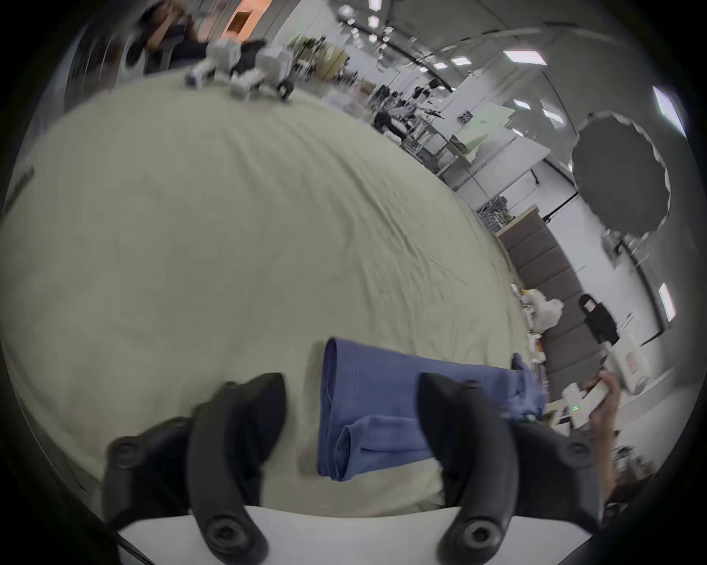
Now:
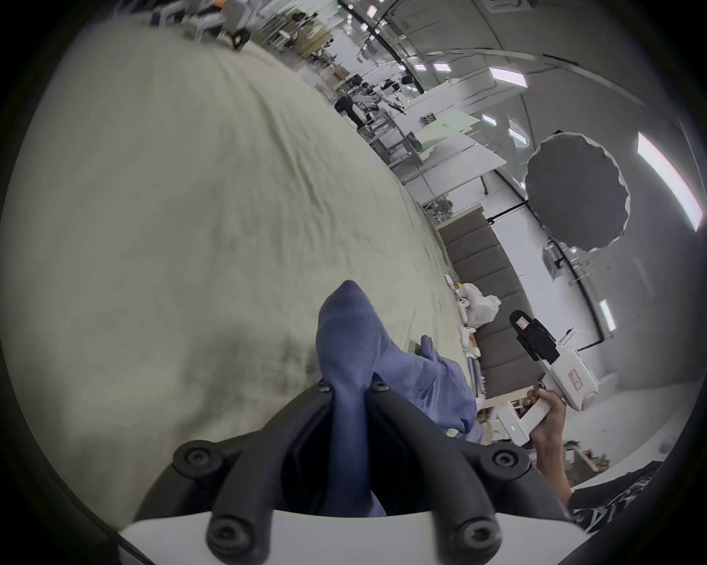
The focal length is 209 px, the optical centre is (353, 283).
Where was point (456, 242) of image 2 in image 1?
[517, 247]
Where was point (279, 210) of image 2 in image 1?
[394, 269]
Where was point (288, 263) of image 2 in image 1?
[410, 309]
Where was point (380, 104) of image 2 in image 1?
[416, 112]
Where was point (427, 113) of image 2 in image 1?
[463, 111]
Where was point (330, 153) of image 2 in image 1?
[405, 195]
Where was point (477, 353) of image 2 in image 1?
[542, 358]
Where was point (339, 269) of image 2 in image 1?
[438, 305]
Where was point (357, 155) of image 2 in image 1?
[421, 184]
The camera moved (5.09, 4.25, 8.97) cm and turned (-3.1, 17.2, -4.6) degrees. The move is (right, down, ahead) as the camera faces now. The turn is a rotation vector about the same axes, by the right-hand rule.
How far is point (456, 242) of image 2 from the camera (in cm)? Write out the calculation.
Match in image 1: (517, 247)
Lens distortion: too large to triangulate
Depth by eye ≈ 124.7 cm
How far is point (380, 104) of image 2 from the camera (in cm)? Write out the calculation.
Match in image 1: (416, 112)
Lens distortion: too large to triangulate
Depth by eye ≈ 297.6 cm
